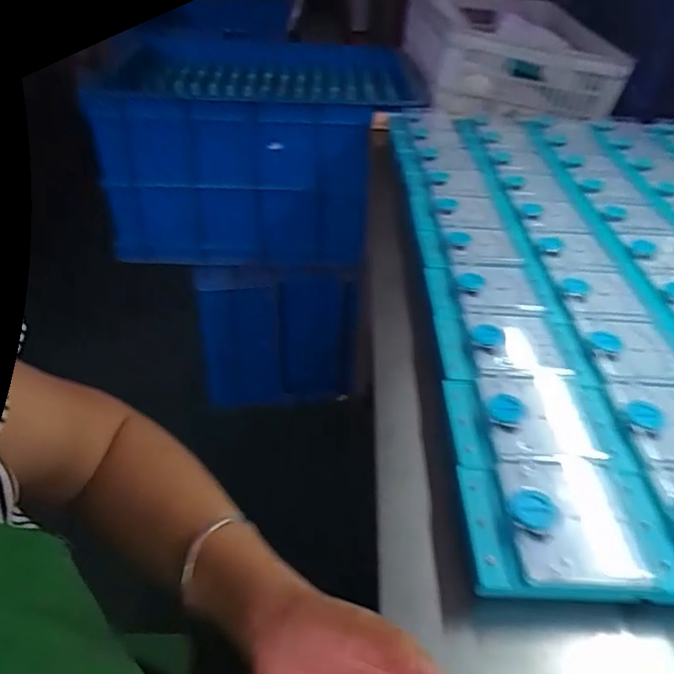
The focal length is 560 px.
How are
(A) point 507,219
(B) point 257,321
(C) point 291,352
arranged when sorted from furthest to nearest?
(C) point 291,352 > (B) point 257,321 > (A) point 507,219

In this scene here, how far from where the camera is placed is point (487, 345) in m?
0.54

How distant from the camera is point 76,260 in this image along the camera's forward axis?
141.6 centimetres

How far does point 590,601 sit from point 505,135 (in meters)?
0.80

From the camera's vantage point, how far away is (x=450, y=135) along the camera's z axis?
42.95 inches

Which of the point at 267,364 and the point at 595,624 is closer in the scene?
the point at 595,624

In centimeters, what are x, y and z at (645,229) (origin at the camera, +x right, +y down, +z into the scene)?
(39.8, -13.9, 73.0)

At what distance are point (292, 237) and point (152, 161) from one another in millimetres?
338

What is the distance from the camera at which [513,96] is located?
121.7cm

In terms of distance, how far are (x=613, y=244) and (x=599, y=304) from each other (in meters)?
0.16

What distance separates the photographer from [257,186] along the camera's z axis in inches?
49.06

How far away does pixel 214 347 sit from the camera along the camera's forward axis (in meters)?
1.47

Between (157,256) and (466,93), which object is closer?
(466,93)

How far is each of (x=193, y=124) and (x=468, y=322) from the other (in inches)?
32.51

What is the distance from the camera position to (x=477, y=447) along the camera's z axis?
0.45 metres

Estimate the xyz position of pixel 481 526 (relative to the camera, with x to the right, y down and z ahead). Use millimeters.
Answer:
(103, 135, 400)

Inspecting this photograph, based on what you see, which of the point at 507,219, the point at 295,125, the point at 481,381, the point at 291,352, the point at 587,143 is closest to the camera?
the point at 481,381

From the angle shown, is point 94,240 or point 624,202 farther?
point 94,240

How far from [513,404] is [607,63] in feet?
3.35

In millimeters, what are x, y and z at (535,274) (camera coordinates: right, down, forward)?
(229, -72, 651)

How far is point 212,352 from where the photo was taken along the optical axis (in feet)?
4.93

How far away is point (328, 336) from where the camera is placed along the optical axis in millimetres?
1412

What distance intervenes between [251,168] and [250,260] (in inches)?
8.56
